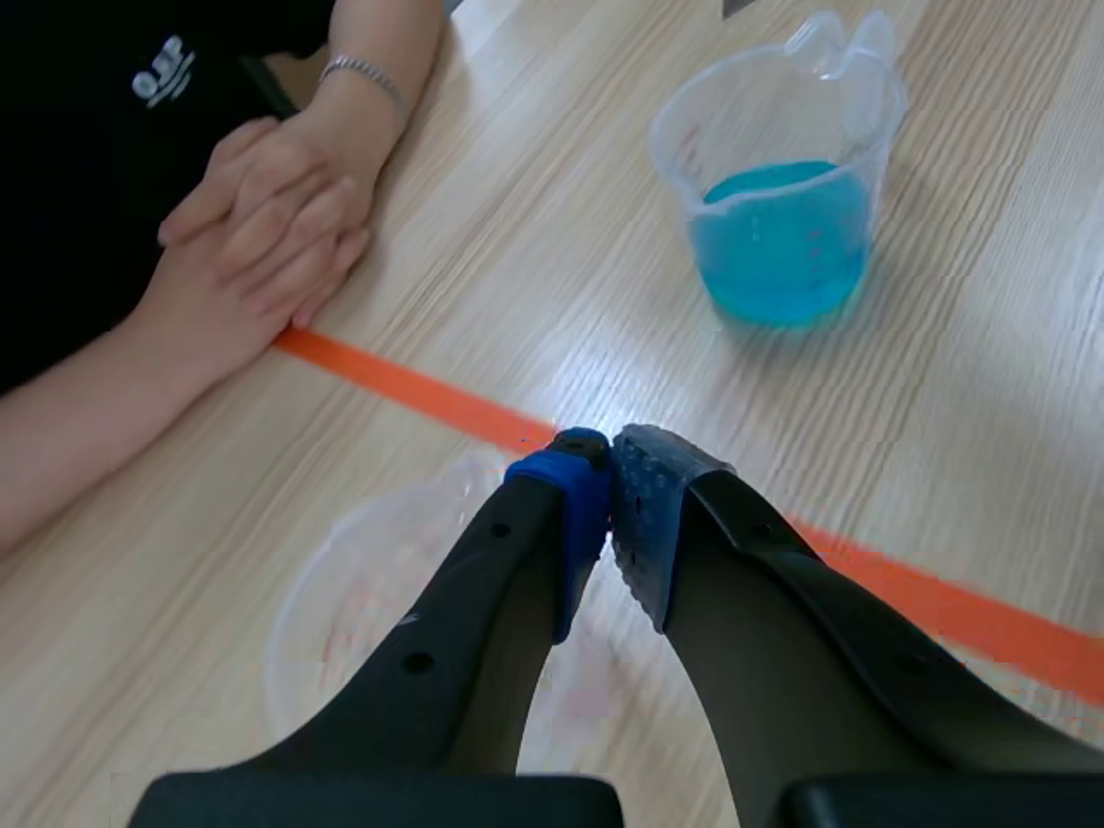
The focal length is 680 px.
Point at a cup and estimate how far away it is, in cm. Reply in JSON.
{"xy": [771, 142], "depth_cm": 31.0}
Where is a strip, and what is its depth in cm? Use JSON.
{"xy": [1047, 651], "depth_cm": 20.8}
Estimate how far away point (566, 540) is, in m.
0.10
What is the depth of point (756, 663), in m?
0.08
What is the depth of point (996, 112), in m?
0.33
